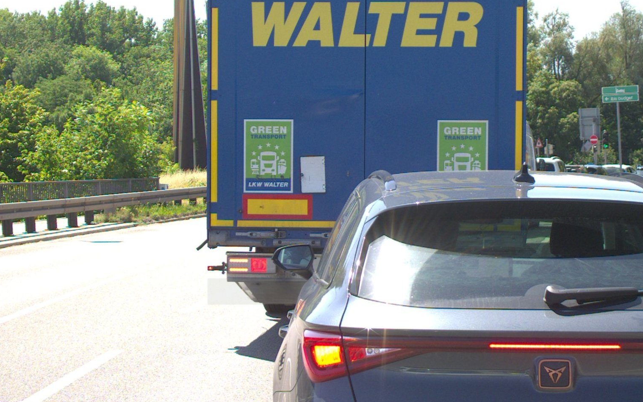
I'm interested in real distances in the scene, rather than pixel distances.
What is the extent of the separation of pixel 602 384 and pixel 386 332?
0.64m

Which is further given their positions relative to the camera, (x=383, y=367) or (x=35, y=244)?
(x=35, y=244)

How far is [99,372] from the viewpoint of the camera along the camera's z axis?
1043 cm

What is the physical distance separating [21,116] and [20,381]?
38015 mm

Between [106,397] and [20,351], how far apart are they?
7.92ft

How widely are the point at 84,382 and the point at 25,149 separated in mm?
37287

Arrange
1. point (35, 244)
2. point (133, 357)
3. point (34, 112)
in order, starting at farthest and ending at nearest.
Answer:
point (34, 112), point (35, 244), point (133, 357)

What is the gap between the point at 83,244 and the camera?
26971mm

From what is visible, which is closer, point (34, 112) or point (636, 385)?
point (636, 385)

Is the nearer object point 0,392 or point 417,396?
point 417,396

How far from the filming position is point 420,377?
13.9ft

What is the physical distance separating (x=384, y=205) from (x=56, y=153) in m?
38.7

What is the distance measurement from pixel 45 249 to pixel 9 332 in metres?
12.6

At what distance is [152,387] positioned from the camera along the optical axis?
31.8 feet

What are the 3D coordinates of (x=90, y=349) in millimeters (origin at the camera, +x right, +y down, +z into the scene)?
(-1856, 1186, 11677)

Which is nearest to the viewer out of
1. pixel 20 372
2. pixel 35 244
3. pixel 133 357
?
pixel 20 372

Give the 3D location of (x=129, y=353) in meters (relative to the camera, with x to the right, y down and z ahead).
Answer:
(-1.51, 1.19, 11.45)

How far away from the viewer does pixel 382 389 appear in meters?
4.21

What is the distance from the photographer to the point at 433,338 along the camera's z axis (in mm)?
4219

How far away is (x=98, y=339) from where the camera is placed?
40.7ft

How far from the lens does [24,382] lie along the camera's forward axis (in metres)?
10.0

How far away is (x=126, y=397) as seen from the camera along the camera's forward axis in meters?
9.37

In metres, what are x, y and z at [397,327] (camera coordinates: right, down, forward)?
(0.22, 0.37, 4.29)
